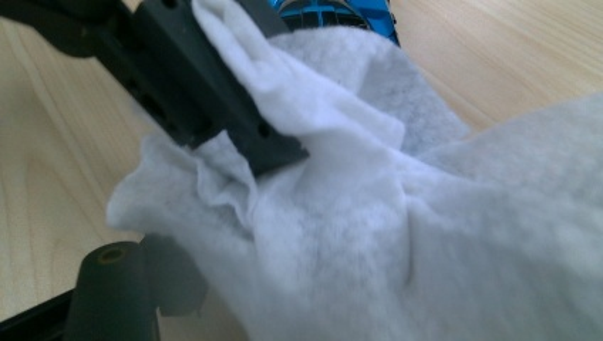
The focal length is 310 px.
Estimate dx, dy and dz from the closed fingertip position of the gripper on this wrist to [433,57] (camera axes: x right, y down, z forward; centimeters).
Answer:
(5.5, -6.1, 3.7)

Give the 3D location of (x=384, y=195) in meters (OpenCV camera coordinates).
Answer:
(0.016, 0.005, 0.058)

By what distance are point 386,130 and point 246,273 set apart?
0.040 meters

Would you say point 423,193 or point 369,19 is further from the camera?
point 369,19

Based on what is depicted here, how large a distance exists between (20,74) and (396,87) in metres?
0.176

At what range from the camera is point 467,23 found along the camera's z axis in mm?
163

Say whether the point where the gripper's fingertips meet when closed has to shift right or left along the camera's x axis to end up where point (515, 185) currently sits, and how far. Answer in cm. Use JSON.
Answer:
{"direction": "right", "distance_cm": 3.1}

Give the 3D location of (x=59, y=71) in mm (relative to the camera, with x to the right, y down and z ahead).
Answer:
(-117, -47, 148)

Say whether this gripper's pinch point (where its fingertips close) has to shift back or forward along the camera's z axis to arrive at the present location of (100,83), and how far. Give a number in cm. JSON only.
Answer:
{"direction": "forward", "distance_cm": 3.1}

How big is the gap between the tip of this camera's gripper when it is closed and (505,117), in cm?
8.6

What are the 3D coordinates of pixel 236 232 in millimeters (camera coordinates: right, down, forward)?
(-13, 13, 63)

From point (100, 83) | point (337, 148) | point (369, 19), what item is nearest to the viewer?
point (337, 148)

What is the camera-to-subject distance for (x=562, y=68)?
145 mm

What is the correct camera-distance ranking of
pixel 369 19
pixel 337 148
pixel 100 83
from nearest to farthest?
pixel 337 148, pixel 369 19, pixel 100 83

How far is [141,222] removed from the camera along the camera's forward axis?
0.249 ft

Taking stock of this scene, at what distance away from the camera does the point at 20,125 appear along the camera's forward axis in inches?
5.17

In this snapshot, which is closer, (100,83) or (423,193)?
(423,193)

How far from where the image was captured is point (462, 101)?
135mm

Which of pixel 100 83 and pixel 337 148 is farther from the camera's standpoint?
pixel 100 83

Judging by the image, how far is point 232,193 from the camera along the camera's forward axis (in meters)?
0.062

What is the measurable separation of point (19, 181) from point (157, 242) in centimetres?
8.2

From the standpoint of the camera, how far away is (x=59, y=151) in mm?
124

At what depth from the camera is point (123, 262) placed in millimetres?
68

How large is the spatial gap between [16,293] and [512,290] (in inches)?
5.31

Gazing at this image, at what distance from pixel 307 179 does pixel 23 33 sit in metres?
0.195

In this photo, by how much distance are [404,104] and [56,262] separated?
0.119 metres

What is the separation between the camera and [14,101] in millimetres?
138
